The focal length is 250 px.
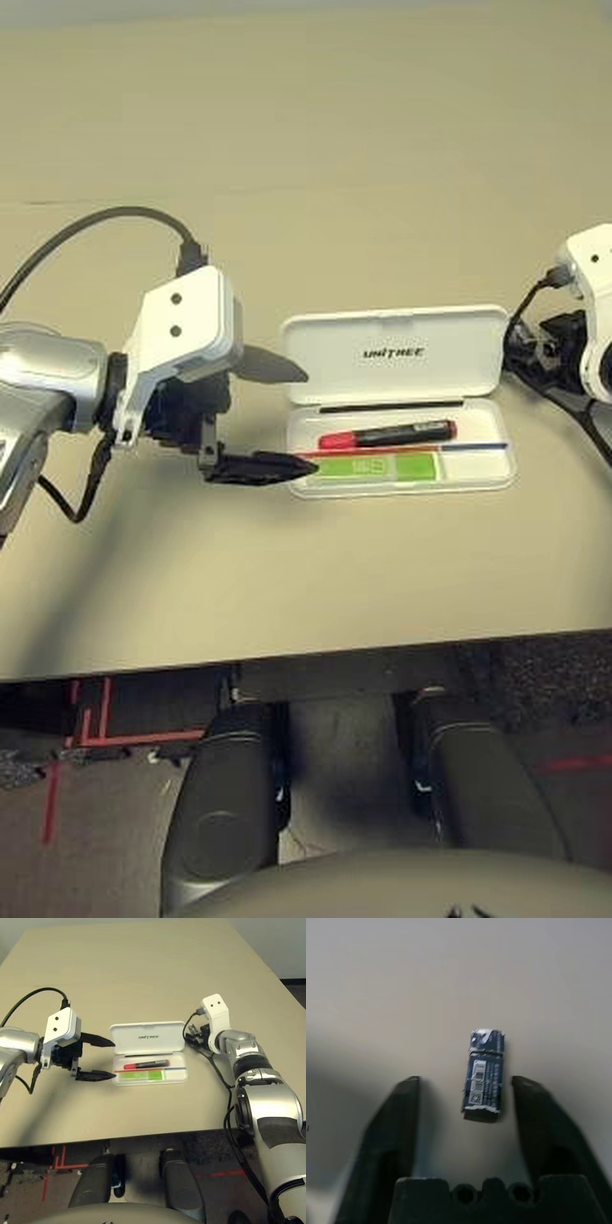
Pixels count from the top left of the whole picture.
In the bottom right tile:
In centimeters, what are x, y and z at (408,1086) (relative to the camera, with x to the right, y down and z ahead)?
(-2.1, 0.6, 10.6)

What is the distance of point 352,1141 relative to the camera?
0.392 feet

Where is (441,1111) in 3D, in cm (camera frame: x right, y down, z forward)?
(-0.9, 2.0, 12.7)

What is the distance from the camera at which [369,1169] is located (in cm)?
6.7

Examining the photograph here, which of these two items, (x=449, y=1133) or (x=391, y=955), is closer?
(x=449, y=1133)

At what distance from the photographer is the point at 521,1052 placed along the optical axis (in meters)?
0.136

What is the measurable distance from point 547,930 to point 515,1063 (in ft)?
0.311

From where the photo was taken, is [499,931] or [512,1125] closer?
[512,1125]

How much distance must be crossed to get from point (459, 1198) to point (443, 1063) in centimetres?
8.1

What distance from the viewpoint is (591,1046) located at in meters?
0.136

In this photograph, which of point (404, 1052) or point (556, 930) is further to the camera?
point (556, 930)

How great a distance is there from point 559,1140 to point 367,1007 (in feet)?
0.399

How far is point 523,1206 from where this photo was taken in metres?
0.060

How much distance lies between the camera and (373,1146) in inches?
2.89

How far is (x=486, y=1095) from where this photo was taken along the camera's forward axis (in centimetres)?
11.8

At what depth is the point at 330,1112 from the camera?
0.124 meters

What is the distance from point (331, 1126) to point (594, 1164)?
0.113 meters
